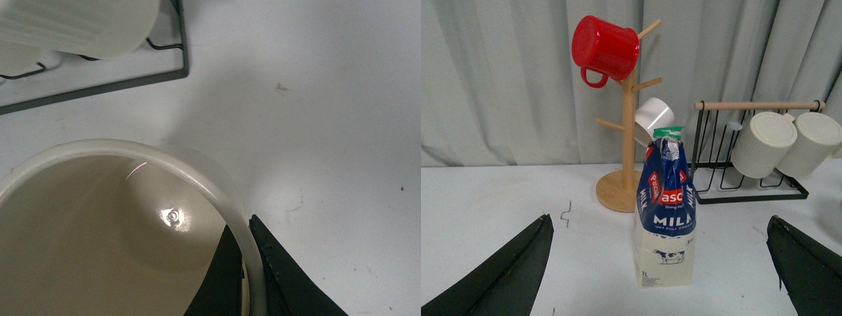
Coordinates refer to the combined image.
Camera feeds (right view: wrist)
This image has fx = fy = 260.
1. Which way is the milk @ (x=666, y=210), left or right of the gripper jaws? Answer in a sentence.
Measured against the claw, the milk @ (x=666, y=210) lies right.
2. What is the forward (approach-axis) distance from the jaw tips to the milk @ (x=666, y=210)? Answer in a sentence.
Along the gripper's pointing direction, the milk @ (x=666, y=210) lies ahead of the fingertips by 13 cm.
